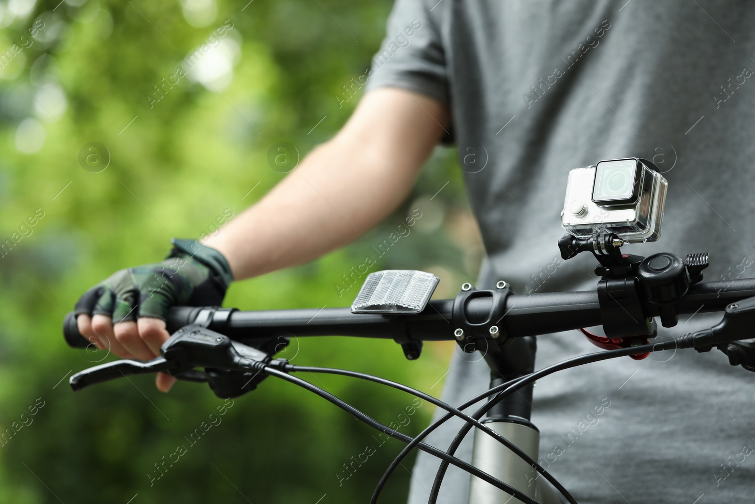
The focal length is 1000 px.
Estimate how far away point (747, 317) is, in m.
0.613
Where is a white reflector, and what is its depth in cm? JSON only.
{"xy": [395, 292], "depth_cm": 71.4}
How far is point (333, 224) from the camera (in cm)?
100.6
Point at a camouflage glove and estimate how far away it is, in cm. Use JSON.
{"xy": [162, 285], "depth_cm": 83.0}
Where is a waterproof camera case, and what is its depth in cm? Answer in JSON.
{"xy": [615, 200], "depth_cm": 62.3}
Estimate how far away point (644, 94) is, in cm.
93.5
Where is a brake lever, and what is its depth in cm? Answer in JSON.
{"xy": [190, 356], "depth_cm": 77.7}
